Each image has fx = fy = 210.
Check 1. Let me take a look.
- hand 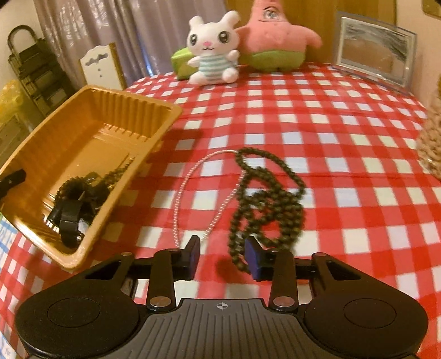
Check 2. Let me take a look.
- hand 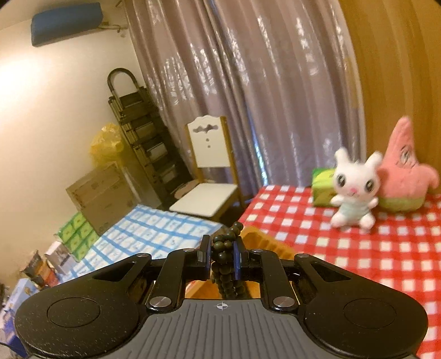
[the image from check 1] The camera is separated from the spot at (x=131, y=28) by 118.5 centimeters.
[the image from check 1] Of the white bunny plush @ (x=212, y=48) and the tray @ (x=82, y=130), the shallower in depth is the tray.
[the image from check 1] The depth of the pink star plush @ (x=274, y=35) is 39.5 centimeters.
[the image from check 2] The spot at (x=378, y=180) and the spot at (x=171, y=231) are 106.3 centimeters apart.
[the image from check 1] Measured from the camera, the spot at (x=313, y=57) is 50.8 centimeters away.
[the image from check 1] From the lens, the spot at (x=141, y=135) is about 35.4 centimeters away.
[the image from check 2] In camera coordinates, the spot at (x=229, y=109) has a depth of 165.0 centimeters.
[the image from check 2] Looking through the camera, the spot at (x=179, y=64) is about 165.8 centimeters away.
